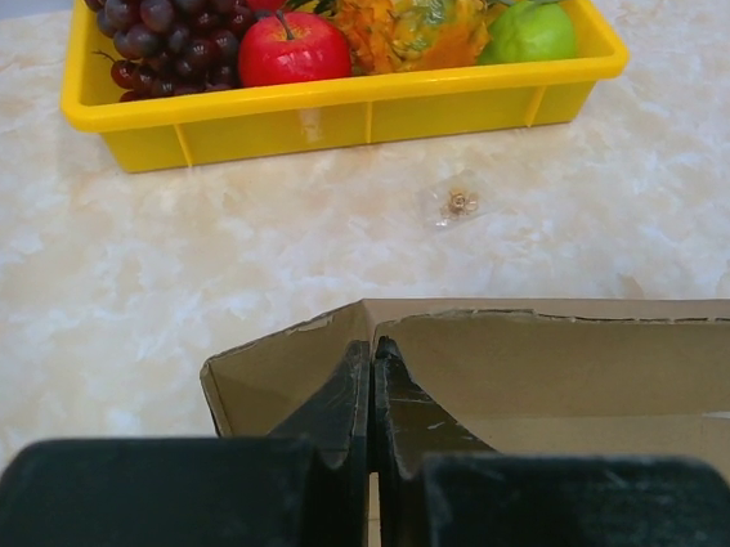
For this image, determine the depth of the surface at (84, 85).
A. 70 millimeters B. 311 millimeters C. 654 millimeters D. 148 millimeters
B. 311 millimeters

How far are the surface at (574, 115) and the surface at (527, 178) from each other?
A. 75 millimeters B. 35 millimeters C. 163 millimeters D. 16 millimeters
A. 75 millimeters

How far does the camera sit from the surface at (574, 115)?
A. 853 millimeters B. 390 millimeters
B. 390 millimeters

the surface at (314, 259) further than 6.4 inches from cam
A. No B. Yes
B. Yes

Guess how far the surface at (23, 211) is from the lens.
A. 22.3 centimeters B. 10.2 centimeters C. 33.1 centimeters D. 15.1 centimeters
C. 33.1 centimeters

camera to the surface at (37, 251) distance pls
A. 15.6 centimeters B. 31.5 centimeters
B. 31.5 centimeters

